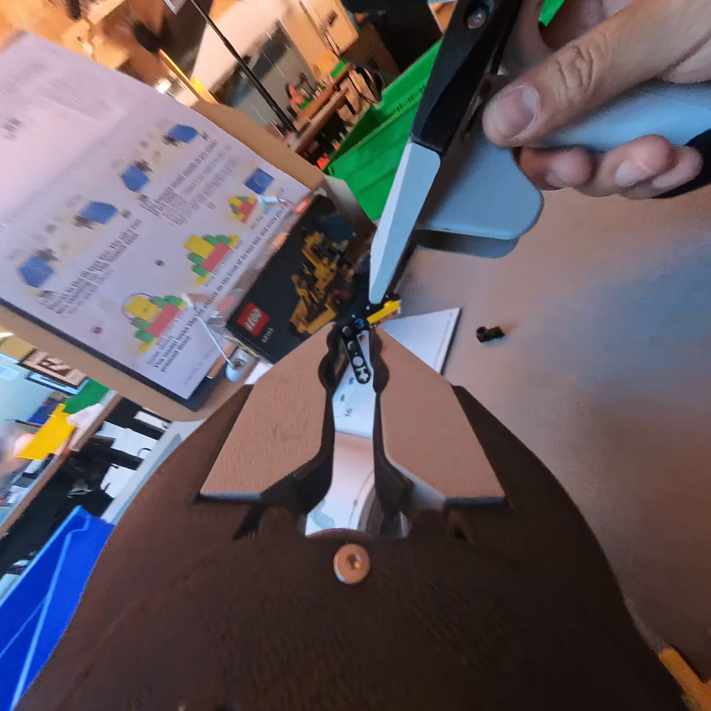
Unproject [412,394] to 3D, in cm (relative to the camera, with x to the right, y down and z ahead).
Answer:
(1.7, 1.2, 9.0)

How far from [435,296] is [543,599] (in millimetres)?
250

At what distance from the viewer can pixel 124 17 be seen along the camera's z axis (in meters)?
4.525

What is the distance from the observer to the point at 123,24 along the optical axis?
459.1 cm

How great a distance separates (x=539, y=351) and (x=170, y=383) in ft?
1.018

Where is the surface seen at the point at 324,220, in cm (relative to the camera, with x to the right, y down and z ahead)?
(-2.7, -11.9, 26.2)

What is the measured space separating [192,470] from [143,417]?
2811 millimetres

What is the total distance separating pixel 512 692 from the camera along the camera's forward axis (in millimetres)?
38

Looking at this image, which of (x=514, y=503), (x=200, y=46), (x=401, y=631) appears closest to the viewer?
(x=401, y=631)

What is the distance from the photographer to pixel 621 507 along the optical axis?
12.1 cm

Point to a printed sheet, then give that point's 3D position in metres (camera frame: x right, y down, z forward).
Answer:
(115, 211), at (-0.246, -0.148, 0.306)

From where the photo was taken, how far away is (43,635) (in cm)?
16.1

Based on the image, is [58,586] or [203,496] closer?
[203,496]

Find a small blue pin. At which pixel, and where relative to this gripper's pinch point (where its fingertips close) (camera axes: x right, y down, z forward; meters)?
(359,322), offset (0.002, -0.001, -0.010)

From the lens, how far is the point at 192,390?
291mm

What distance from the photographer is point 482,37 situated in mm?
97

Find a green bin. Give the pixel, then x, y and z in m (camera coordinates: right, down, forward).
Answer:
(377,146), at (0.027, -0.258, 0.369)

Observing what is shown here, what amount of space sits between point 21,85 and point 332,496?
56.5cm

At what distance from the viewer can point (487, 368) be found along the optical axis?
0.648 ft
